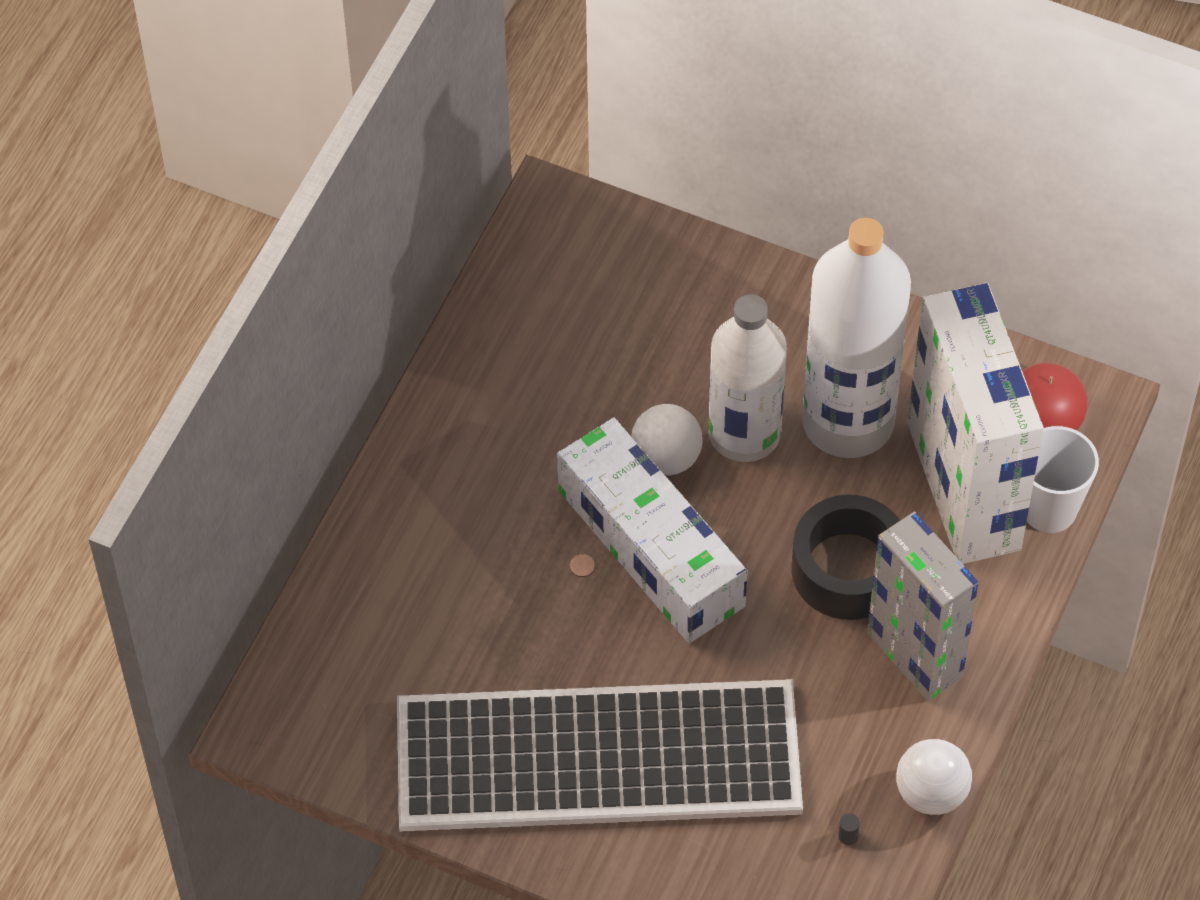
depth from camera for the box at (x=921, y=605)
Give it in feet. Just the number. 10.5
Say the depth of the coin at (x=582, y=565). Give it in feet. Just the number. 11.2
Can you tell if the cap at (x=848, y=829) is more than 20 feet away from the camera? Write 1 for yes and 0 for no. 0
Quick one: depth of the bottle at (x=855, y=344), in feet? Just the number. 10.8
